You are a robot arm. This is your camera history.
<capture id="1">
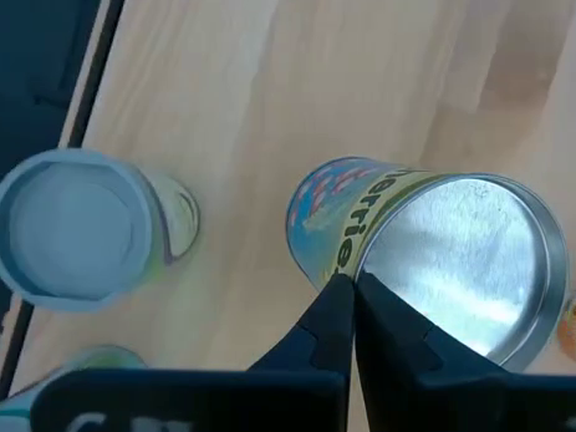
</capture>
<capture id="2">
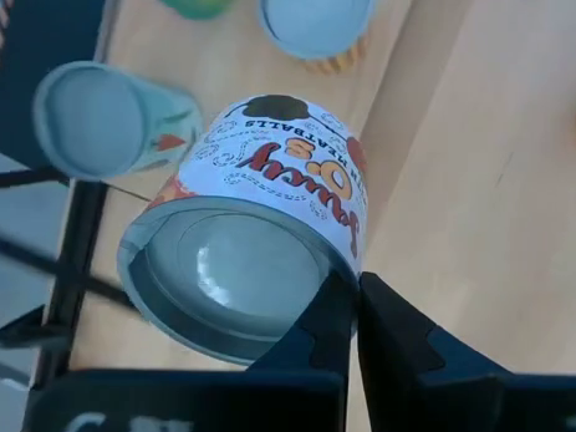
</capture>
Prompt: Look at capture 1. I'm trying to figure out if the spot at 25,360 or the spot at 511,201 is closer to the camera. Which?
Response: It's the spot at 511,201.

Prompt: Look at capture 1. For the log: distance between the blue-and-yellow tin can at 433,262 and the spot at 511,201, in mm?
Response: It comes to 28 mm.

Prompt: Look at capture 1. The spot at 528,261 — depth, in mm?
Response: Approximately 116 mm.

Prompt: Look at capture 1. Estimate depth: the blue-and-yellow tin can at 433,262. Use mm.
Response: Somewhere near 120 mm.

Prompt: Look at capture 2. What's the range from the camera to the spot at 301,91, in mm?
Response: Close to 287 mm.

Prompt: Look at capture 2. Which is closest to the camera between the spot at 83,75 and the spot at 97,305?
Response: I'd say the spot at 83,75.

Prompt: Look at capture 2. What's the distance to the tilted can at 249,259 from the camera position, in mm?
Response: Close to 126 mm.

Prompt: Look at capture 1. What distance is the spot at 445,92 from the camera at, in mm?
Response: Depth: 285 mm.

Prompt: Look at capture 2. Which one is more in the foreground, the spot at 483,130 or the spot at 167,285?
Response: Closer: the spot at 167,285

